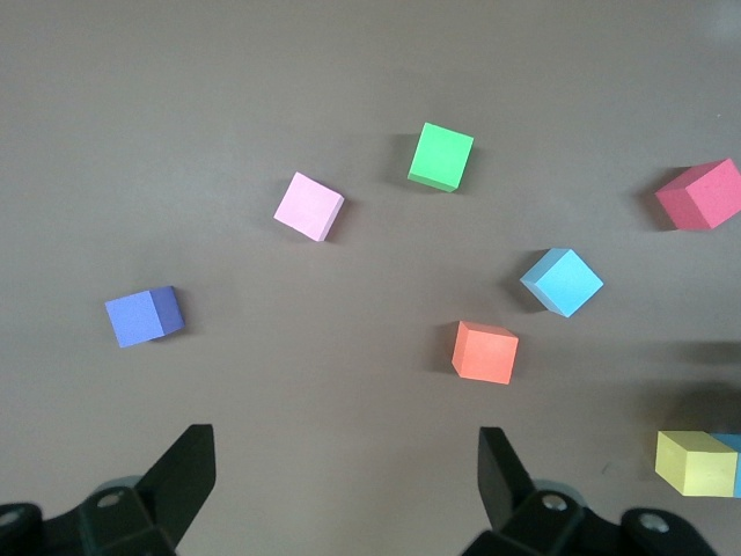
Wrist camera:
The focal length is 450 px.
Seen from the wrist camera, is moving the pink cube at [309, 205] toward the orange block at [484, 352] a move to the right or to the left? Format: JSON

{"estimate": "right"}

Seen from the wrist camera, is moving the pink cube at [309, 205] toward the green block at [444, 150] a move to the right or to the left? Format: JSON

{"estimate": "right"}

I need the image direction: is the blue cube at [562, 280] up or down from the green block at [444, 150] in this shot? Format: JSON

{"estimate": "down"}

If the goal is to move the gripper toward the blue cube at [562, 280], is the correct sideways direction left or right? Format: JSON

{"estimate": "right"}

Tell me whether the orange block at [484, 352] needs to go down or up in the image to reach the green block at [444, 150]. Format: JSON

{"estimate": "up"}

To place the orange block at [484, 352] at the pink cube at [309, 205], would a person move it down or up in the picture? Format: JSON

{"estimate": "up"}

